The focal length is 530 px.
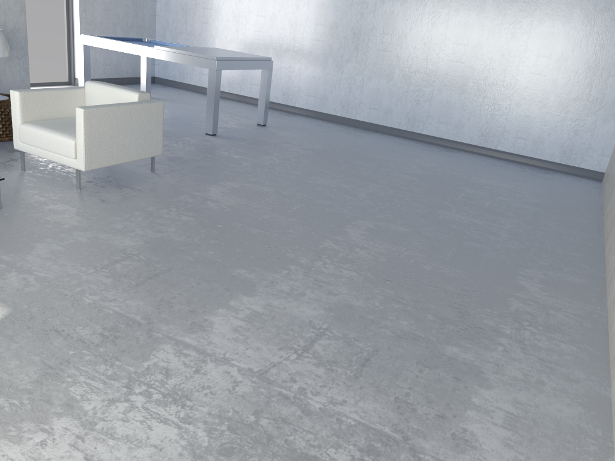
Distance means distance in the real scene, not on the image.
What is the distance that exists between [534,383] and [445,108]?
5315 millimetres

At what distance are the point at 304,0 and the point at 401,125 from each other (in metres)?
2.25

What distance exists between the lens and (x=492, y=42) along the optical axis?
259 inches

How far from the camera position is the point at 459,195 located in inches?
197

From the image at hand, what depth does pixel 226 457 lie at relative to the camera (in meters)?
1.72

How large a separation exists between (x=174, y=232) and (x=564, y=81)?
5227 millimetres

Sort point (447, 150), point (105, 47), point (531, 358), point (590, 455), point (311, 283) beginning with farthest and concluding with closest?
point (447, 150), point (105, 47), point (311, 283), point (531, 358), point (590, 455)

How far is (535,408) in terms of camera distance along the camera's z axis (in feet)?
7.11

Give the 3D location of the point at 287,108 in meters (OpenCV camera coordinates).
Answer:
(-0.30, -1.87, 8.13)

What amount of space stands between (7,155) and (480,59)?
5.41 m

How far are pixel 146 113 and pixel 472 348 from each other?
9.69 feet

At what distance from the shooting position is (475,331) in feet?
8.80

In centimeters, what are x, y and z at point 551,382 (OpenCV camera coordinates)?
(108, 67, 236)

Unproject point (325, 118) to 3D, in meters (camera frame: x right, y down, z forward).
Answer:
(0.26, -1.66, 7.89)

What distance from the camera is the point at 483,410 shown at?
2.11 metres

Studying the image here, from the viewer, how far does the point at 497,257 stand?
366cm

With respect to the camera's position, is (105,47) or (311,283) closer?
(311,283)

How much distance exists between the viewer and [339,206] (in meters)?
4.26

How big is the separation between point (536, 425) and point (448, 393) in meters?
0.34

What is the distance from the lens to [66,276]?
2662 millimetres

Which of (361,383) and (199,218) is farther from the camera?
(199,218)

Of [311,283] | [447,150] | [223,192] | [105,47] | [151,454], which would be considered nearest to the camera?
[151,454]

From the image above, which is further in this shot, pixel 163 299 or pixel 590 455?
pixel 163 299
